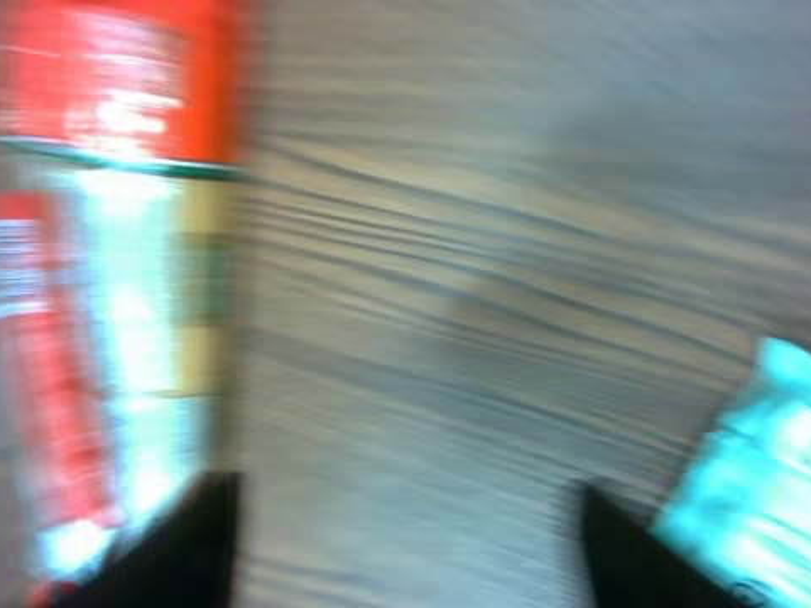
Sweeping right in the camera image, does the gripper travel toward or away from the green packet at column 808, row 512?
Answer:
toward
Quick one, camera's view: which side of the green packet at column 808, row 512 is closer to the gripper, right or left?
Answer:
left
